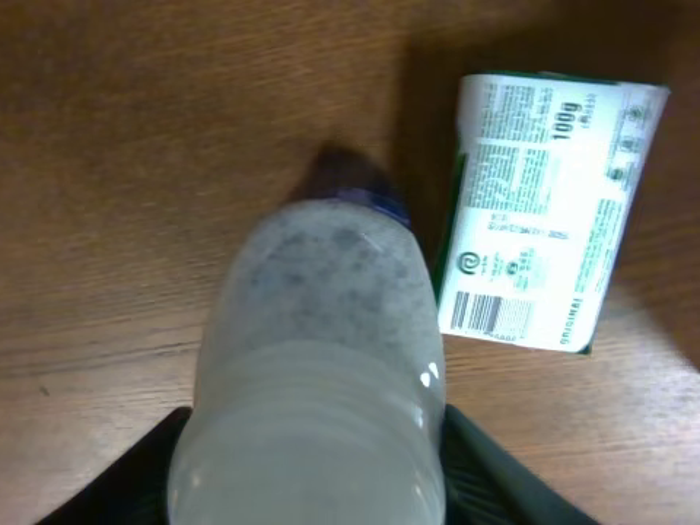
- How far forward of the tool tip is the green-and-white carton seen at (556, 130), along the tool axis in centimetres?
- Roughly 6.8 cm
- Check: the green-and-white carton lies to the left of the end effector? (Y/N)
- N
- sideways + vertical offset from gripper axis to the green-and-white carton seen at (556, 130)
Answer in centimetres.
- Right: 6.9 cm / up: 4.7 cm
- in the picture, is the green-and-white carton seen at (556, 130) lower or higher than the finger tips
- Higher
